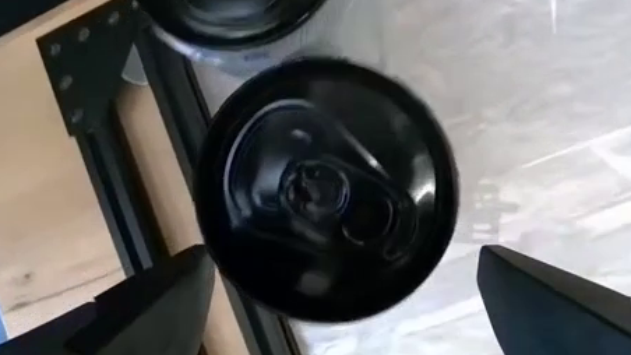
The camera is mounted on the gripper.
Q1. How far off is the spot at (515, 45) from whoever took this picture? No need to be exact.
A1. 23 centimetres

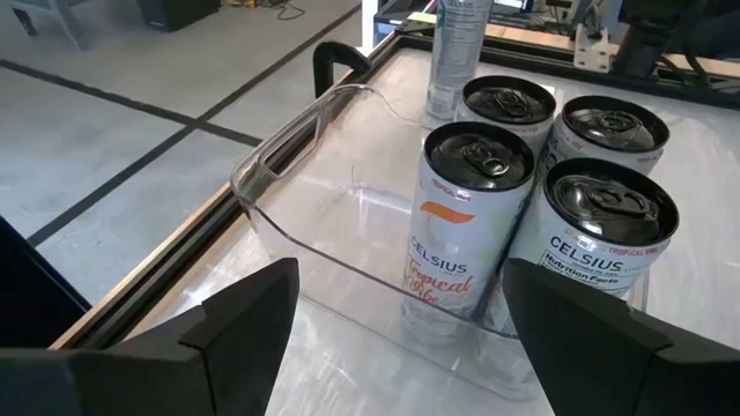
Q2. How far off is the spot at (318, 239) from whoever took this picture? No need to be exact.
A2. 35 centimetres

